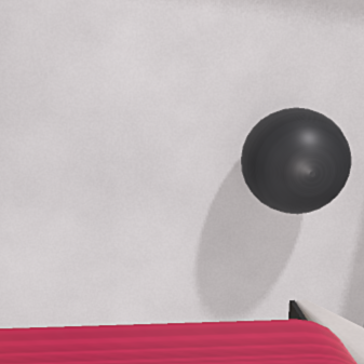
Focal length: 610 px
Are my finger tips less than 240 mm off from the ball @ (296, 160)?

yes

